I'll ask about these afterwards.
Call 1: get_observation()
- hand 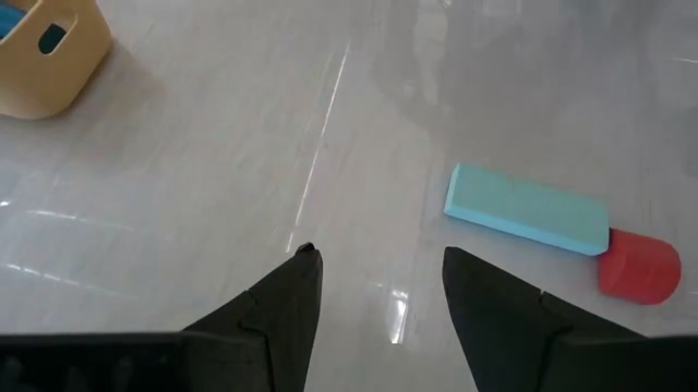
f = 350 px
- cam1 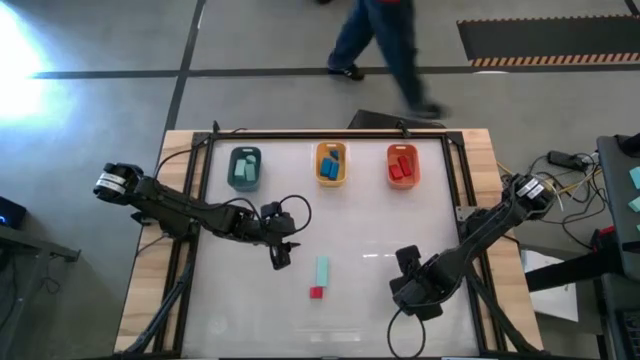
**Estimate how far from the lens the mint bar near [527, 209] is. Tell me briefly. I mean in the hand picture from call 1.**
Somewhere near 199 mm.

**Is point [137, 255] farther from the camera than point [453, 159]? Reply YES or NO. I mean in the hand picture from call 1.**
NO

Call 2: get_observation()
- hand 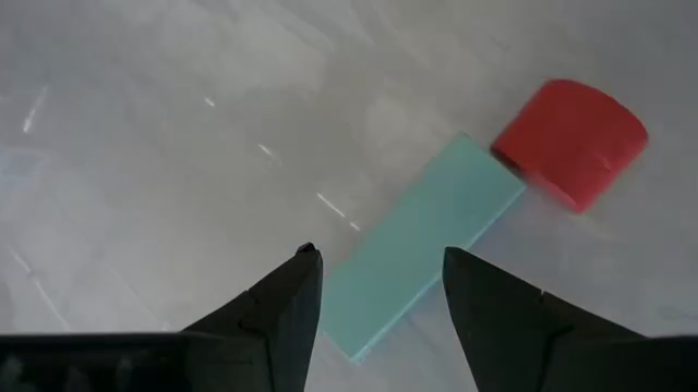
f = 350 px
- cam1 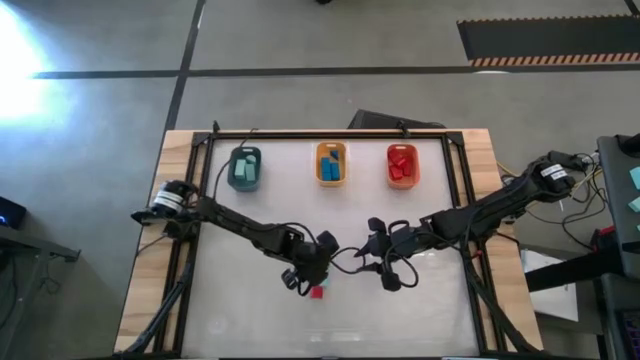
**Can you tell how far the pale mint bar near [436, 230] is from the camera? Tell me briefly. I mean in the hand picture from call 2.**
Its depth is about 124 mm.

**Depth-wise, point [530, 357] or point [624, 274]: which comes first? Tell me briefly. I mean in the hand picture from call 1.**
The nearer one is point [530, 357].

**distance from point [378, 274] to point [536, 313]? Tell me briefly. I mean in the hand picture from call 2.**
Roughly 70 mm in a straight line.

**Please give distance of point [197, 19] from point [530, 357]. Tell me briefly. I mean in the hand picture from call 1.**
Close to 296 mm.

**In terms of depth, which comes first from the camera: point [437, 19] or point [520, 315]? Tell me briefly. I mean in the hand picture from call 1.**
Pretty sure it's point [520, 315].

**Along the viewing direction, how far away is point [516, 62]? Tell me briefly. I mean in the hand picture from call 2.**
Around 132 mm.

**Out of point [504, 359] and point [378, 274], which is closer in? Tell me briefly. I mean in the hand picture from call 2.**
That would be point [504, 359].

